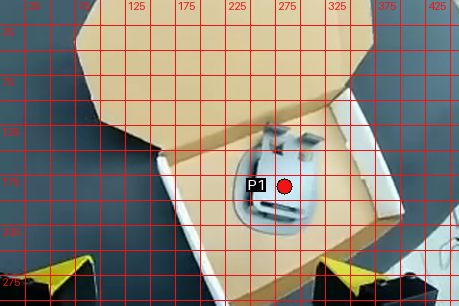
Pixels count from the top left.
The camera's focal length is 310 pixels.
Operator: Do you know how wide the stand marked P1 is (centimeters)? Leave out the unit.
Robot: 7.5
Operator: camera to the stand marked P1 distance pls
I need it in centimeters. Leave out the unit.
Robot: 26.2
